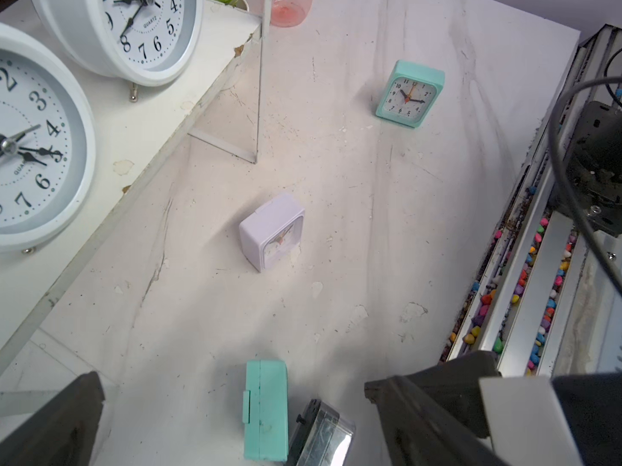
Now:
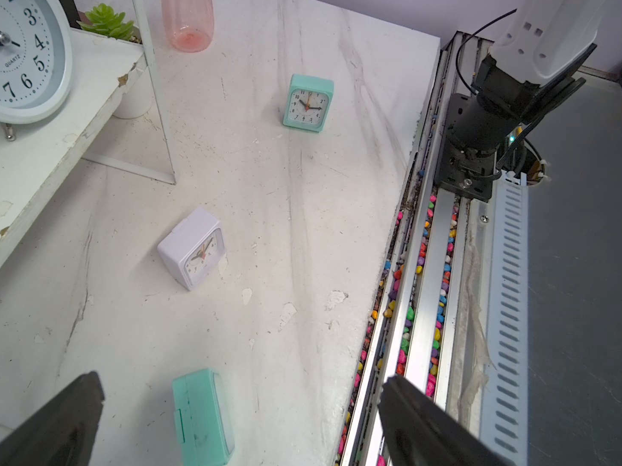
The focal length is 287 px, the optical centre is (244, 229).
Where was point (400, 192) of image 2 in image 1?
[503, 208]
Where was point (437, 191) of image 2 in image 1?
[550, 214]
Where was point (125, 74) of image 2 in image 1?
[241, 45]
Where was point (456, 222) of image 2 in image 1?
[570, 254]
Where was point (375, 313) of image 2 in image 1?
[453, 336]
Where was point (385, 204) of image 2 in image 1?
[482, 219]
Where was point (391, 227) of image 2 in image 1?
[487, 245]
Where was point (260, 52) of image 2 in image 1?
[357, 32]
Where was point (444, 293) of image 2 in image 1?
[543, 331]
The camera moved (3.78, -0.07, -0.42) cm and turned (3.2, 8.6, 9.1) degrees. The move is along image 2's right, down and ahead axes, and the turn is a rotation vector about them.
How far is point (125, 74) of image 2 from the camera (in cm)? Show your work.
In image 1: (241, 45)
Lens distortion: small, but non-square pixels can throw off triangulation
Depth ≈ 22.1 cm
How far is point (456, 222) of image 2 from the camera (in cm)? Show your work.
In image 1: (570, 254)
Lens distortion: small
Without the rotation = (570, 254) rotated by (-3.2, -8.6, -9.1) degrees = (487, 224)
Parallax in x = 487 − 456 = 31 px
Pixels from centre = 487 − 244 = 243 px
Depth = (focal length × move right − pixels from centre × move ahead) ÷ parallax = (287 × 3.78 − 243 × (-0.42)) ÷ 31 = (1084.86 − (-102.06)) ÷ 31 = 1186.92 ÷ 31 = 38.3 cm
